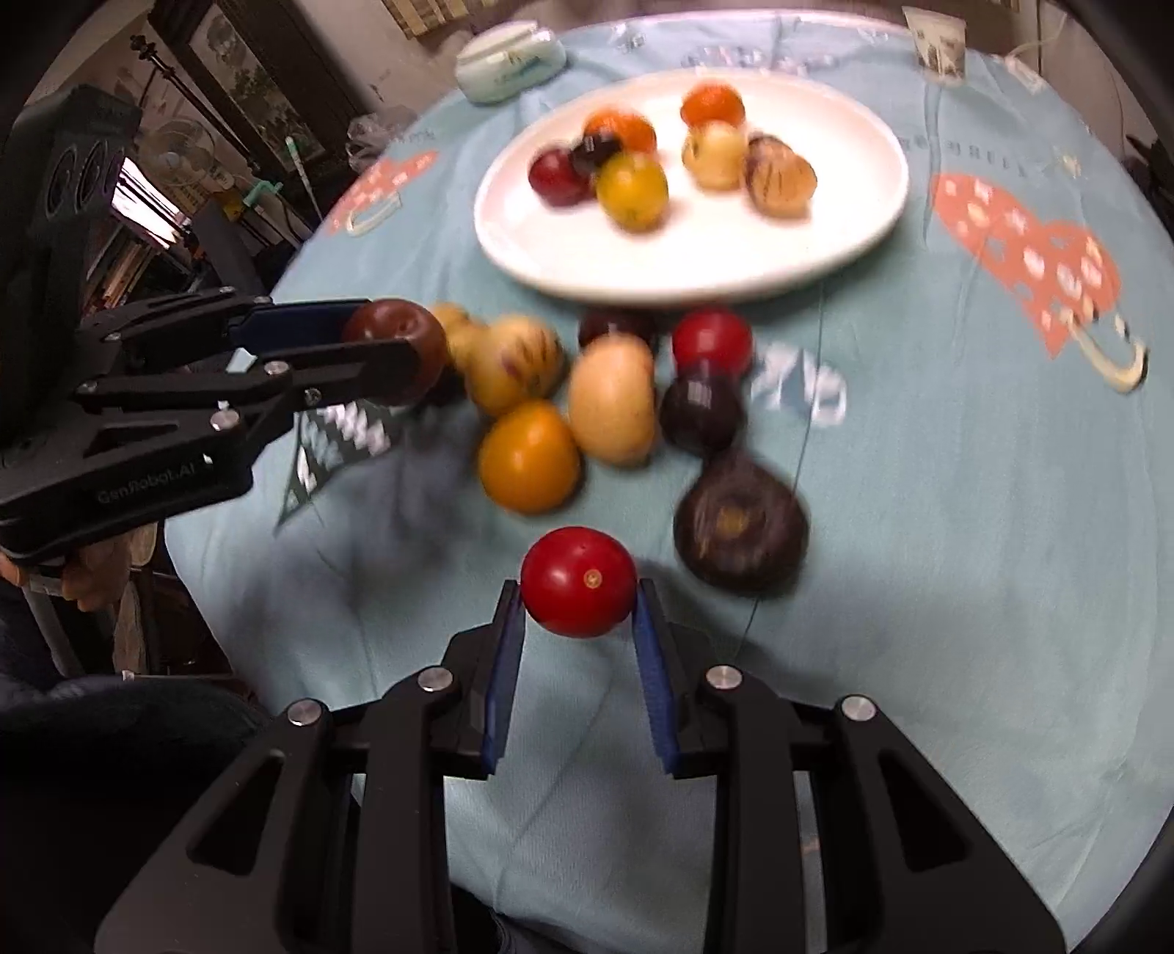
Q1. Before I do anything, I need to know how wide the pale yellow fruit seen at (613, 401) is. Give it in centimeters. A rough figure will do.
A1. Side to side, the width of the pale yellow fruit seen at (613, 401) is about 3 cm.

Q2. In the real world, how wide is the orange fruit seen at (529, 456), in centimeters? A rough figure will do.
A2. The orange fruit seen at (529, 456) is roughly 4 cm across.

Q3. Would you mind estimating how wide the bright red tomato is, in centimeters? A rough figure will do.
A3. The physical width of the bright red tomato comes out to 3 cm.

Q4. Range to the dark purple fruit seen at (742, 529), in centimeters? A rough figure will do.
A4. Seen from the camera, the dark purple fruit seen at (742, 529) lies at a depth of 13 cm.

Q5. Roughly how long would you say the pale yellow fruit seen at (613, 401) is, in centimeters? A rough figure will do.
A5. In real life, the pale yellow fruit seen at (613, 401) is about 5 cm long.

